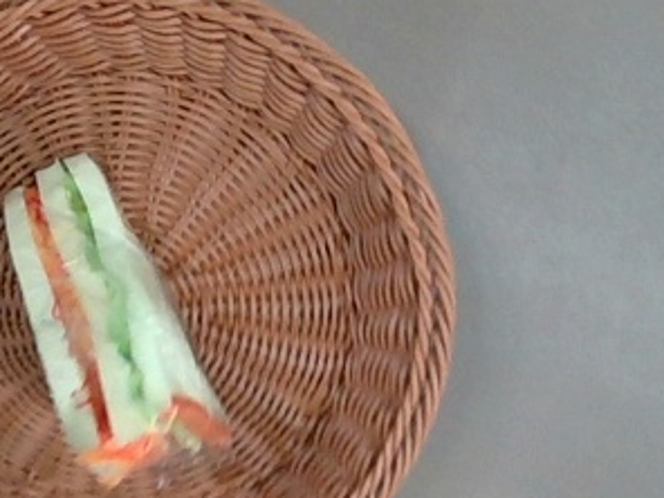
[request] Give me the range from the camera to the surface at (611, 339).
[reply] 17.5 in.
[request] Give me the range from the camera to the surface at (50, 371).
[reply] 12.5 in.
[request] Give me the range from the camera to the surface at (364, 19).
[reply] 16.5 in.
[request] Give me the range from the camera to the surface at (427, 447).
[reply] 17.4 in.
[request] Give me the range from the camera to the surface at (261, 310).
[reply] 16.3 in.
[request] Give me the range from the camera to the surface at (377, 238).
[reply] 15.6 in.
